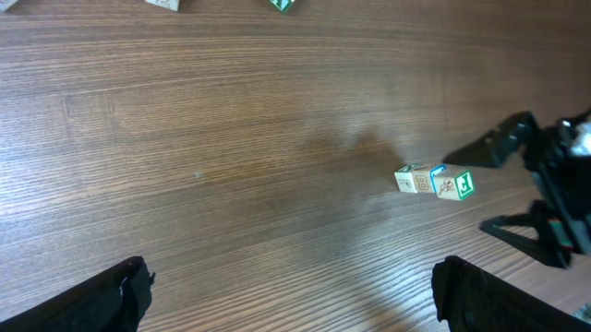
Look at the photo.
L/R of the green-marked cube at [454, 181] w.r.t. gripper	right
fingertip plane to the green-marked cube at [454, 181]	22.6 cm
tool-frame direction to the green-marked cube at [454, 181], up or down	down
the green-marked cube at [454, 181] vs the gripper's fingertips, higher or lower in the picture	higher
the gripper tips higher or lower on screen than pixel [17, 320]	higher
